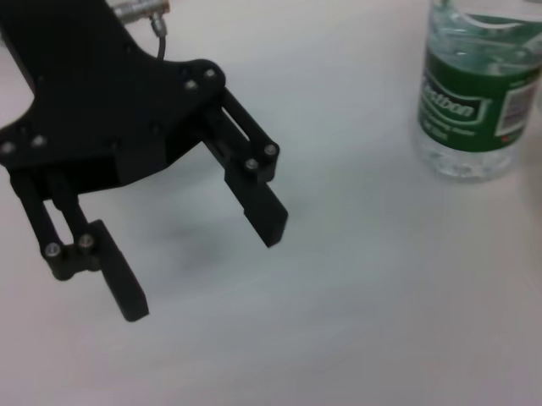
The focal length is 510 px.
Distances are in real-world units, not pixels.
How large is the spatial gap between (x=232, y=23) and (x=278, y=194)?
0.19m

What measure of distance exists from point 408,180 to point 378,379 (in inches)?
4.84

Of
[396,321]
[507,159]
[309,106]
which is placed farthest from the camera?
[309,106]

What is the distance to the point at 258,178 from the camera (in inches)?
7.43

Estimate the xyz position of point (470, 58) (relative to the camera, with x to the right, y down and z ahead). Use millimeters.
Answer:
(89, -67, 239)

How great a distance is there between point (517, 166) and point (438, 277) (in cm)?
9.2

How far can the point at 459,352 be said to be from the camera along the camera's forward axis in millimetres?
247

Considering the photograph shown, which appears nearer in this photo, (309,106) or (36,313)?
(36,313)

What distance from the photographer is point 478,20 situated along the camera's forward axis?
22.6 centimetres

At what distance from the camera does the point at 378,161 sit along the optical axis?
0.32 m

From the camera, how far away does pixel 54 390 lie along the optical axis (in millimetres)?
259

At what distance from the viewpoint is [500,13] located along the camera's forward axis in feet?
0.72

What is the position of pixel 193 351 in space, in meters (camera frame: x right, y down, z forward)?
(-0.042, 0.075, 0.263)

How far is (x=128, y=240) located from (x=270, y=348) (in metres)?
0.11

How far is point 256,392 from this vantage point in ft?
0.81

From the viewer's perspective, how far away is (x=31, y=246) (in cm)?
31.6

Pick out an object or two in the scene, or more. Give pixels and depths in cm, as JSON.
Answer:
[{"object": "bottle", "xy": [474, 93], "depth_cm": 25.1}]

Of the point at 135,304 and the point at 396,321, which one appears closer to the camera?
the point at 135,304
